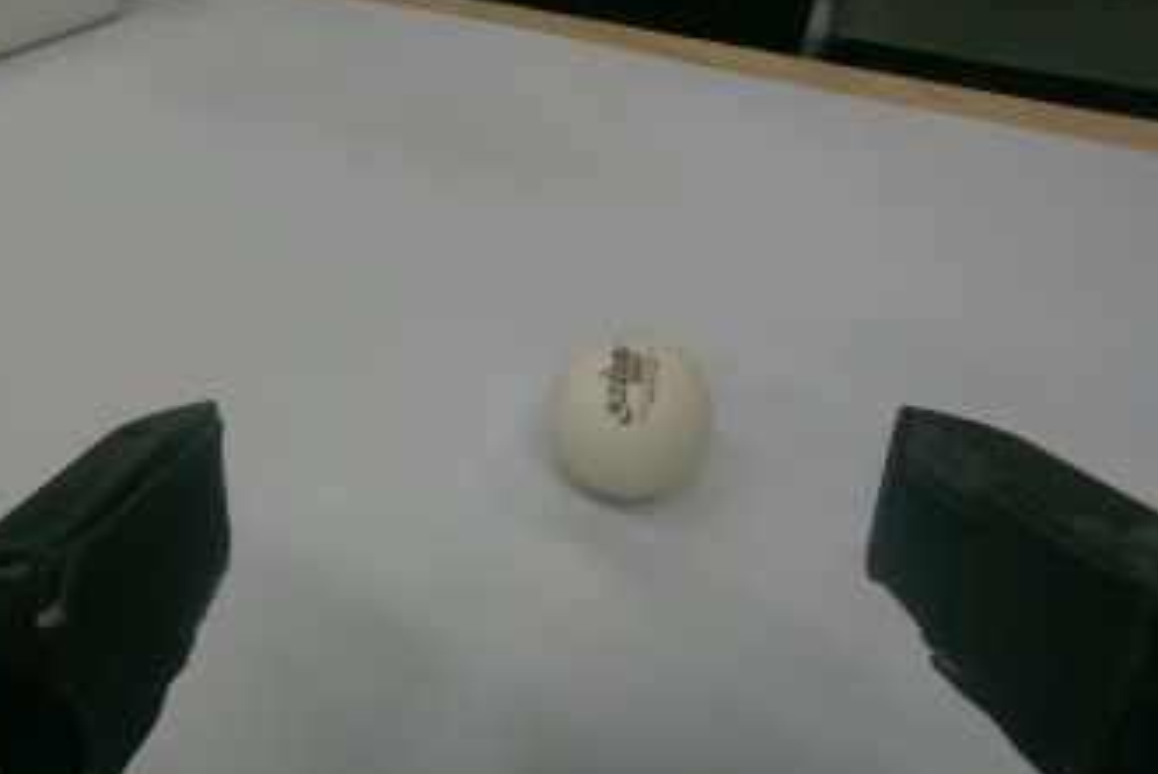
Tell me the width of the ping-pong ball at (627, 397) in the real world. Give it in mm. approximately 38 mm
